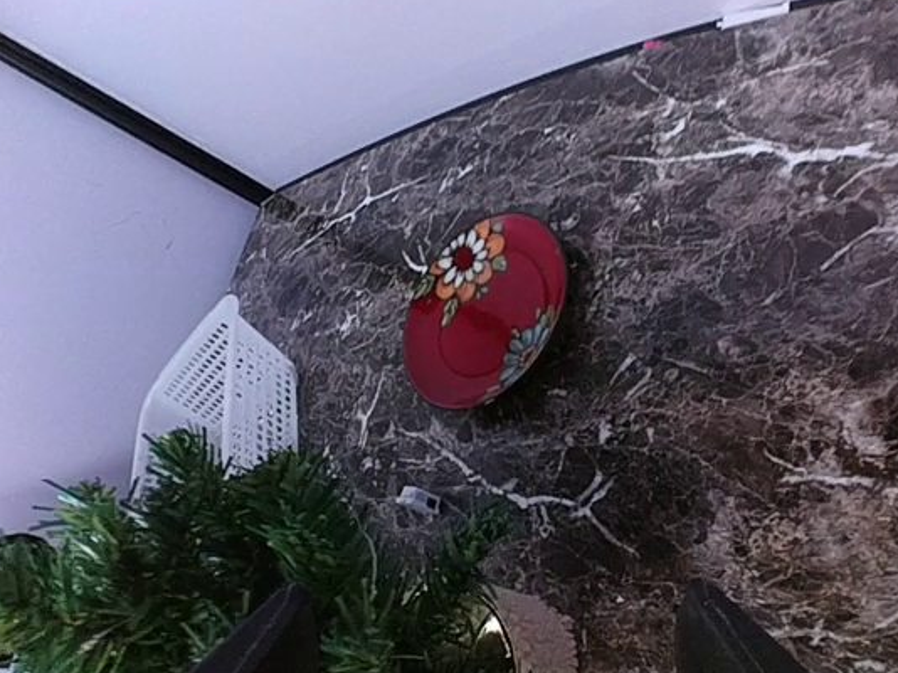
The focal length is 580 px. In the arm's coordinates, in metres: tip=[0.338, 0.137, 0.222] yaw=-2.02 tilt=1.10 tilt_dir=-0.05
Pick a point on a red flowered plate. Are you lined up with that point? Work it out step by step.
Red flowered plate: at (486, 303)
Where the gripper would land if lowered vertically: (763, 604)
Error right in the image ~ -0.166 m
Error up in the image ~ 0.232 m
Image right, in the arm's axes = (cos(yaw), sin(yaw)) = (cos(-2.02), sin(-2.02)) = (-0.434, -0.901)
Image up, in the arm's axes = (-sin(yaw), cos(yaw)) = (0.901, -0.434)
Move = error right * image right + error up * image up = -0.166 * (-0.434, -0.901) + 0.232 * (0.901, -0.434) = (0.281, 0.049) m
Target = tip + move = (0.338, 0.137) + (0.281, 0.049) = (0.619, 0.186) m
Distance to move = sqrt(0.281**2 + 0.049**2) = 0.285 m
Lined up (within 0.02 m)? 0.285 >= 0.02, so no
